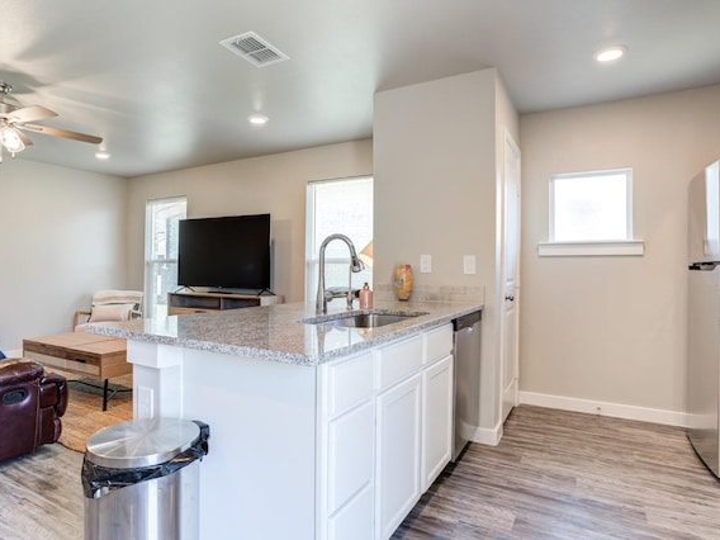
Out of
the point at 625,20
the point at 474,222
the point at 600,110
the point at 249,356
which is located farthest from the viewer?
the point at 600,110

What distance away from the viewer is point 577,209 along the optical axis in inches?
143

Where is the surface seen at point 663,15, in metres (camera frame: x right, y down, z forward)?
(1.58, -1.32, 2.29)

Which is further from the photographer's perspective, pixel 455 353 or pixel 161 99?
pixel 161 99

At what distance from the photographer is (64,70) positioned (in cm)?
287

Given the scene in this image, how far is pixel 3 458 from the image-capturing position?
2.44 meters

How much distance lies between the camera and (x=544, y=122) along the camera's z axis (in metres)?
3.67

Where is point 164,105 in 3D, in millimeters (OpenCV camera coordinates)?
(-1633, -1368, 3565)

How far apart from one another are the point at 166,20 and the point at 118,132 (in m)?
2.37

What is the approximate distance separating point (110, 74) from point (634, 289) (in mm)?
4157

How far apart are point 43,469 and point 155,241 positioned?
4.38m

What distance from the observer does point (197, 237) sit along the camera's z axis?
18.0ft

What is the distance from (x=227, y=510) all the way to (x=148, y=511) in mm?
280

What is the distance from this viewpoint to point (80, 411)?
339 centimetres

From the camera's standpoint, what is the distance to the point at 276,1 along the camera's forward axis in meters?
2.14

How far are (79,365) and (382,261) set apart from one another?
2.59m

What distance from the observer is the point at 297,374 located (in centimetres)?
134

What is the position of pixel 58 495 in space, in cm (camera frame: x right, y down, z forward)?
(-155, 115, 218)

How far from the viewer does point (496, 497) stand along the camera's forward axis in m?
2.22

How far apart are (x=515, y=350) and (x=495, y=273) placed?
1.04m

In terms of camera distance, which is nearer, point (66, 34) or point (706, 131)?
point (66, 34)

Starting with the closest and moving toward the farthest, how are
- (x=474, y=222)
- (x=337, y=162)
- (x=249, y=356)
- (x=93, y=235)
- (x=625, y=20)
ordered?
(x=249, y=356), (x=625, y=20), (x=474, y=222), (x=337, y=162), (x=93, y=235)

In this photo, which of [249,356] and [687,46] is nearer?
[249,356]
